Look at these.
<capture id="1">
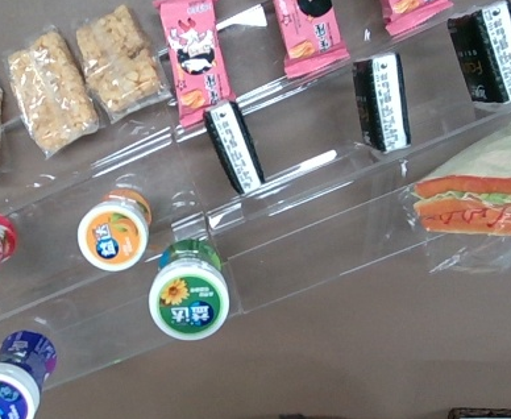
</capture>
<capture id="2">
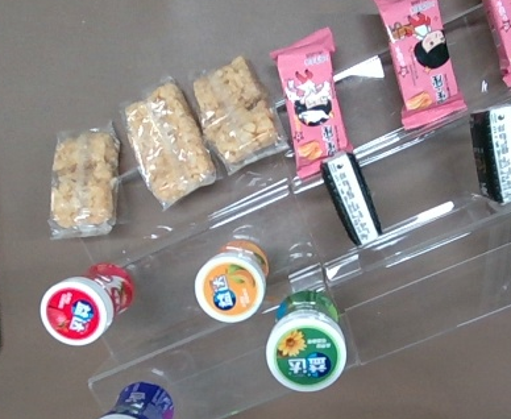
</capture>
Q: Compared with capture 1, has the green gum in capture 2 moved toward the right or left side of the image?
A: right
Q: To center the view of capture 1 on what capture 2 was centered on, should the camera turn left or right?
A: left
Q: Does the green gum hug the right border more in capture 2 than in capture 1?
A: yes
